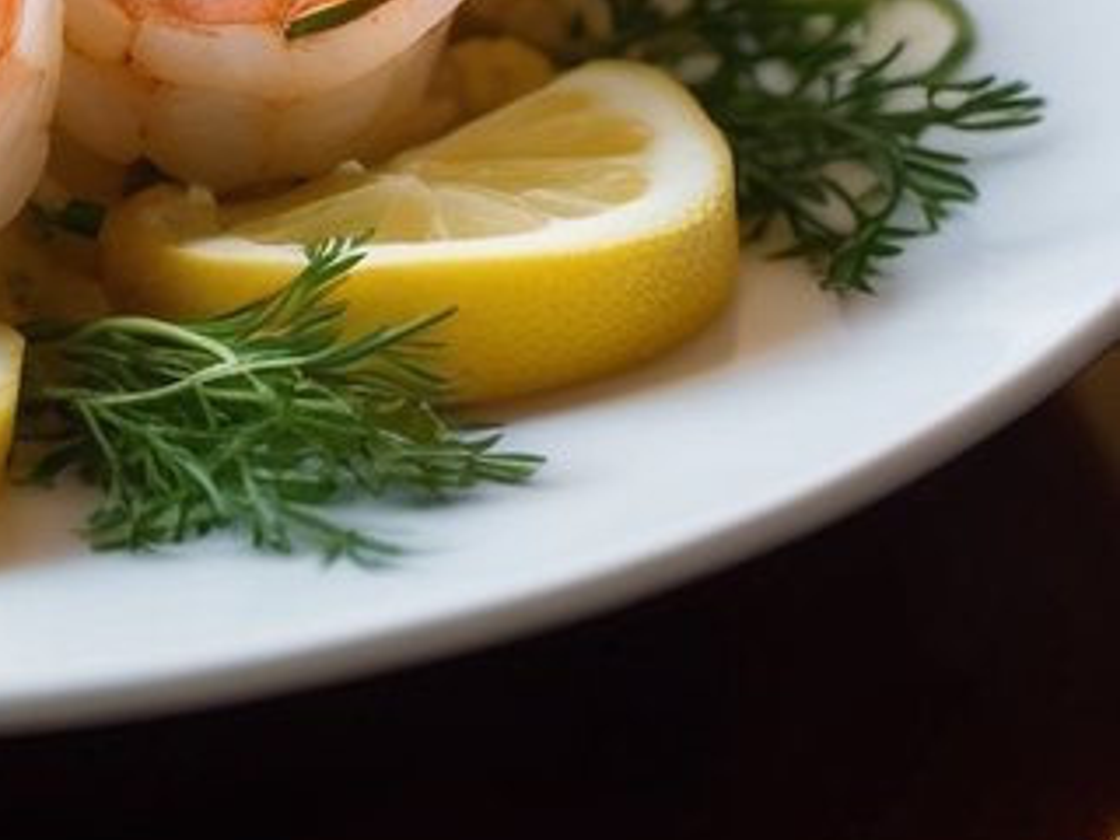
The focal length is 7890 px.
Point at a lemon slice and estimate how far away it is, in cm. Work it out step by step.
Position in the image: (488, 236)
Edges: (106, 271), (733, 215)
Apparent size = sqrt((733 - 106)**2 + (271 - 215)**2) = 629 px
Physical size ~ 5.4 cm
Depth = focal length * physical size / apparent size = 7890 * 5.4 / 629 = 67.7 cm
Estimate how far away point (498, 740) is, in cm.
66.2
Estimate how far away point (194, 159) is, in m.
0.695
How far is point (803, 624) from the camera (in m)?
0.679
